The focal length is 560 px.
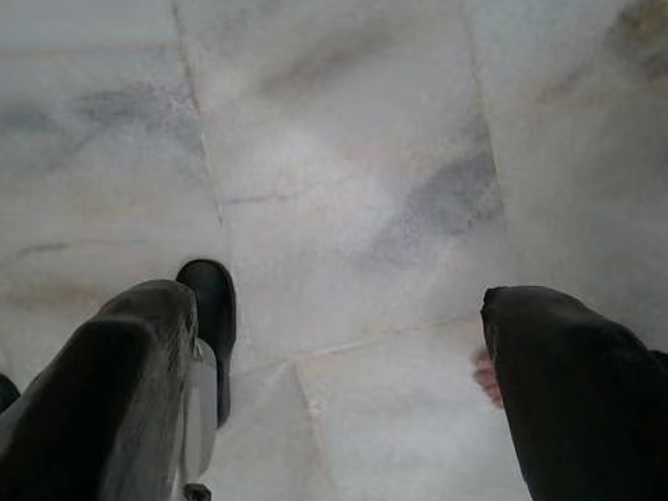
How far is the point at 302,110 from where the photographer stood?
629 millimetres

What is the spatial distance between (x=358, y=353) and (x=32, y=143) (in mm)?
433

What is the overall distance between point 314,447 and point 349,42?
46.1 cm

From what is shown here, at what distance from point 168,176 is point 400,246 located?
271 millimetres

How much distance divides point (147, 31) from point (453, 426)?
1.852 ft

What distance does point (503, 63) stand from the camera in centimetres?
64.6

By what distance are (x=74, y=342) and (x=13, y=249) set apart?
62.1 centimetres

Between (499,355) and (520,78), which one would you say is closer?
(499,355)

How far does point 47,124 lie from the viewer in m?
0.608

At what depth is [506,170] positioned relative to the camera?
64.7cm

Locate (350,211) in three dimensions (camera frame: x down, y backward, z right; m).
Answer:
(-0.043, -0.635, 0.018)

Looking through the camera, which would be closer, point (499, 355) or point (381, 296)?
point (499, 355)

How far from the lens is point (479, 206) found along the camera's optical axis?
645 mm

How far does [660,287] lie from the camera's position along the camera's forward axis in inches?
26.23

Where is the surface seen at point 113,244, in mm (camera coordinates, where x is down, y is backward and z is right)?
(-6, -615, -247)

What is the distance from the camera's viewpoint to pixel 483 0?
64.4cm

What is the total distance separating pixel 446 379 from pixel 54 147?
0.512 meters

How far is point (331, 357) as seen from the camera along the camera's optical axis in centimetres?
63.7

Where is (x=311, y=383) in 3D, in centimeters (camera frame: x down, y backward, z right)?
(15.3, -63.6, -2.6)

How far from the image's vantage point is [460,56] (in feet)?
2.105
